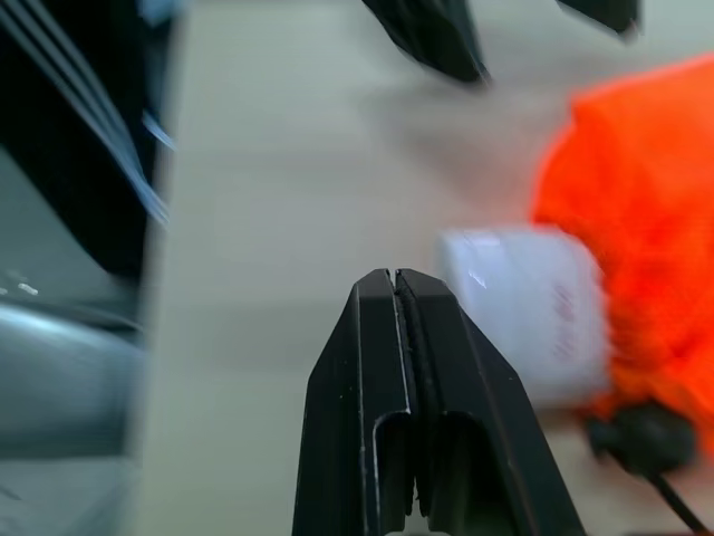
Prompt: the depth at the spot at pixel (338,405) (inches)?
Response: 2.4

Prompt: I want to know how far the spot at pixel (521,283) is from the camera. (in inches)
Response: 4.3

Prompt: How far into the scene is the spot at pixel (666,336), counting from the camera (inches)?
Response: 4.2

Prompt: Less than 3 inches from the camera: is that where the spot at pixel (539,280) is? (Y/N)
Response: N

